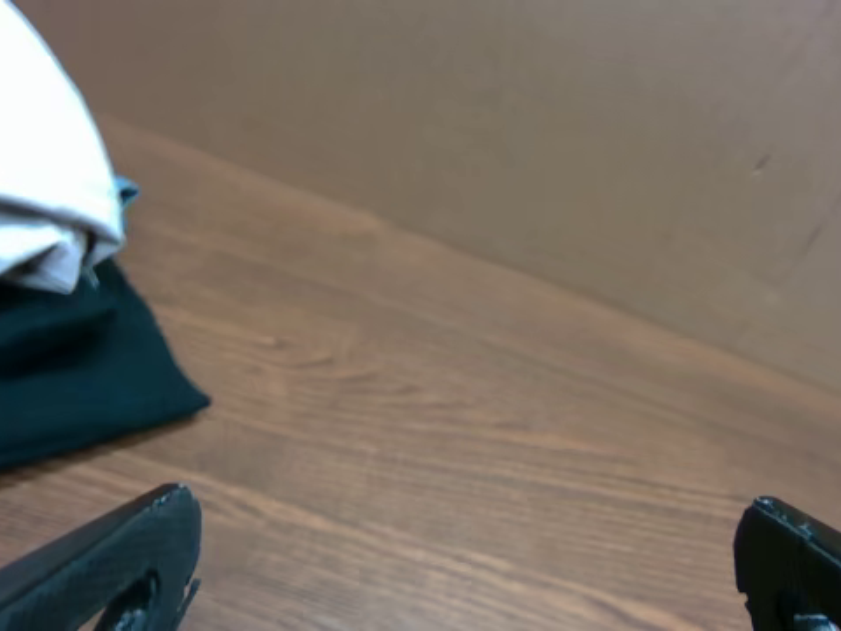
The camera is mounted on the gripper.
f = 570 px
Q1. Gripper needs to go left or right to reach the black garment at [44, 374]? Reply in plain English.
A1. To bring the tool in line with the black garment at [44, 374], nudge it left.

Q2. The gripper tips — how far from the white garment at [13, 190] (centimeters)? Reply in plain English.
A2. The straight-line distance between the gripper tips and the white garment at [13, 190] is 22.8 cm.

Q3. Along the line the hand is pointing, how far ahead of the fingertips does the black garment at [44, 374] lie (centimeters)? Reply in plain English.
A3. In the gripper's forward direction, the gap from the tips to the black garment at [44, 374] measures 13.9 cm.

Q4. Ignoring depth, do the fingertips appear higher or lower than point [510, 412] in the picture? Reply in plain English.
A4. The fingertips are lower in the picture.

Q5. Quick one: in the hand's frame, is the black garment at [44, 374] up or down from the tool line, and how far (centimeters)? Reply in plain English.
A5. In the gripper's own frame, the vertical correction needed to align with the black garment at [44, 374] is 5.9 cm down.

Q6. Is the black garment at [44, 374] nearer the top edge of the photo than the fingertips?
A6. Yes.

